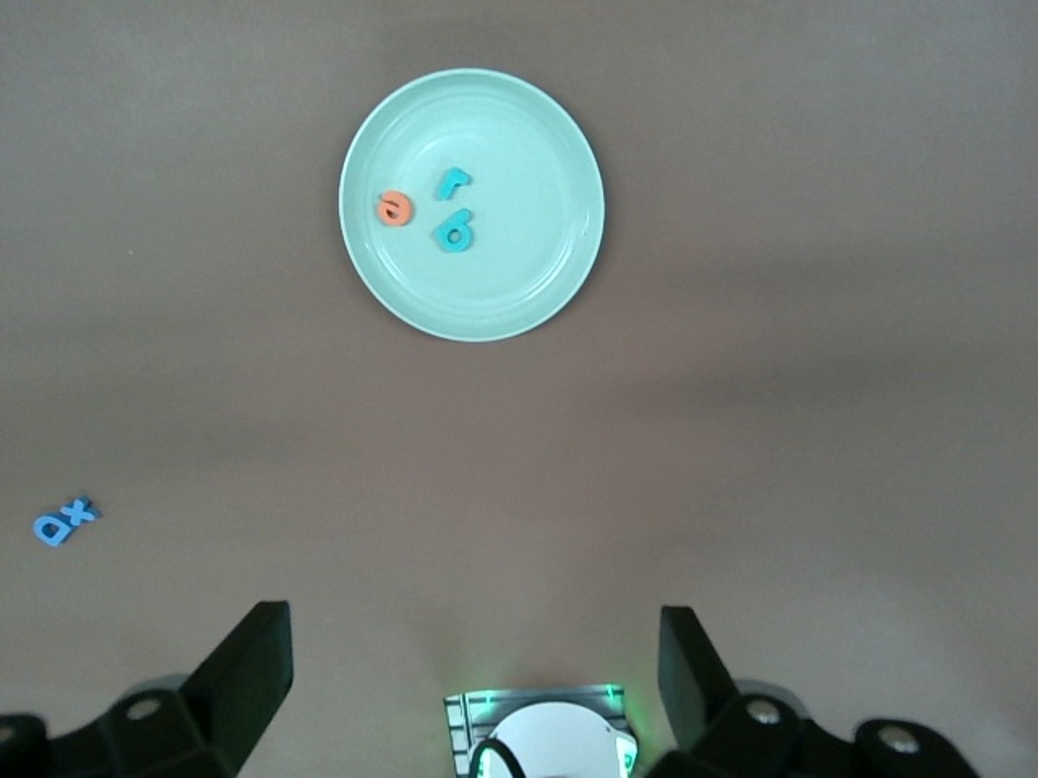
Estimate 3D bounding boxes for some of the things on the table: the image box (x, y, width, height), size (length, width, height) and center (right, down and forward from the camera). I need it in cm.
1. light turquoise plate: [339, 70, 266, 272], [19.4, 19.2, 2.1], [-3.6, -13.6, 48.5] cm

